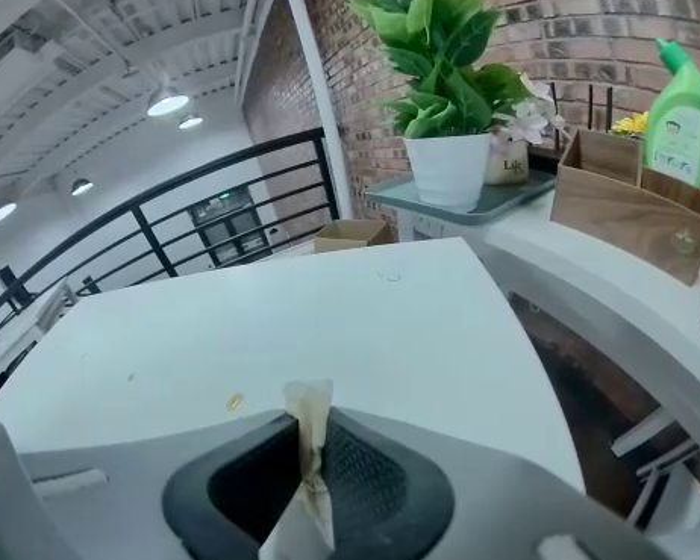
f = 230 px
<question>Quick one: point column 290, row 111 or the black railing @ column 194, row 214, which is farther out from the camera?</question>
<answer>The black railing @ column 194, row 214</answer>
<question>What distance separates point column 211, row 297 from the camera (inches)?</question>
<answer>8.8 in</answer>
<question>Estimate the camera's range to point column 406, row 159. [inches]</question>
<answer>43.7 in</answer>
<question>How far away does point column 218, row 333 sit from the point where this was shot (inches)?</question>
<answer>6.8 in</answer>
<question>distance from camera to point column 200, row 108 (inches)?</question>
<answer>157.0 in</answer>
